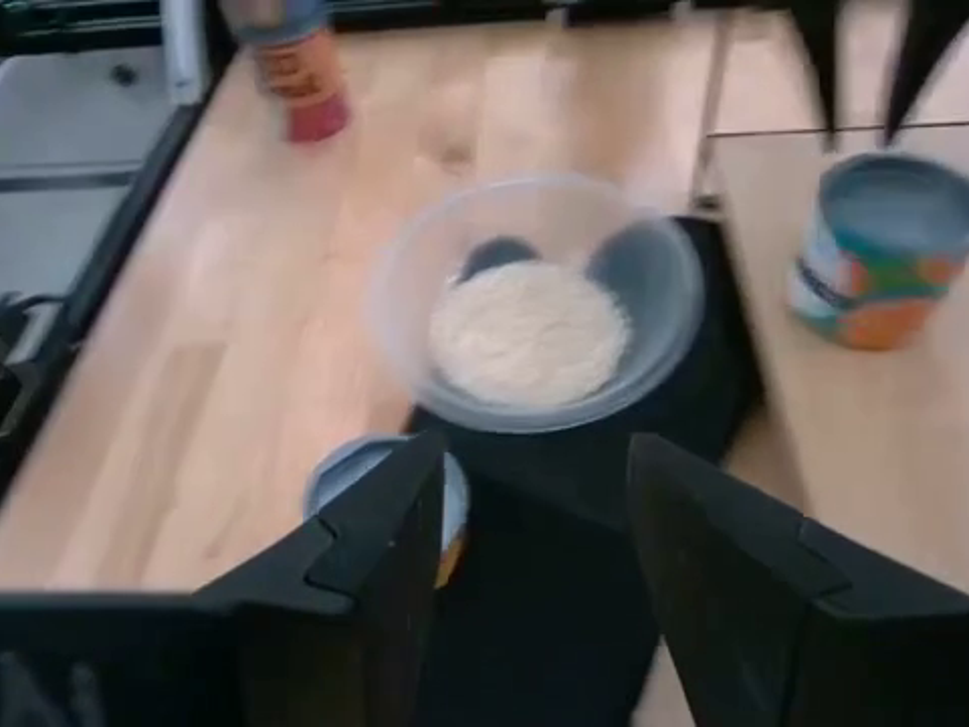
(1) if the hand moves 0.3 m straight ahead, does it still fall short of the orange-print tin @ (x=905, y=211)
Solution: no
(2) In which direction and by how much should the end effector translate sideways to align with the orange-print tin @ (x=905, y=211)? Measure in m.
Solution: 0.17 m right
